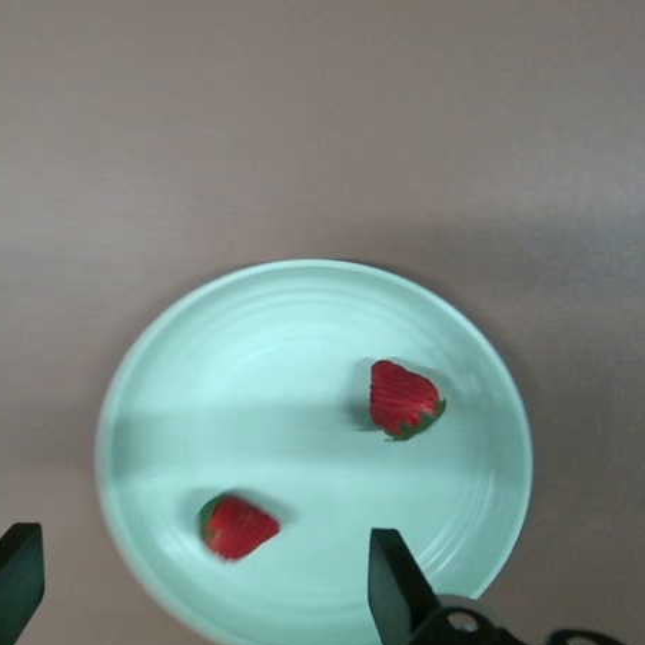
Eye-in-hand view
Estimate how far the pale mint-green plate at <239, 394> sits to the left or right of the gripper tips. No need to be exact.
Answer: right 9 millimeters
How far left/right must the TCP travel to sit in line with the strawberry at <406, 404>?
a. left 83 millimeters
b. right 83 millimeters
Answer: b
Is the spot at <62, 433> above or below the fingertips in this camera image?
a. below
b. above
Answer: b
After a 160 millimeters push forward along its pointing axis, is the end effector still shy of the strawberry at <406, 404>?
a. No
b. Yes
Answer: a
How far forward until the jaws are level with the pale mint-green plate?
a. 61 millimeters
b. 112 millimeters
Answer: b
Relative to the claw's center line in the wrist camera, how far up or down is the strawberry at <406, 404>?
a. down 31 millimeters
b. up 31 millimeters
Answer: b
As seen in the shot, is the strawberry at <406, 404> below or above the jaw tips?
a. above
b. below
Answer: a
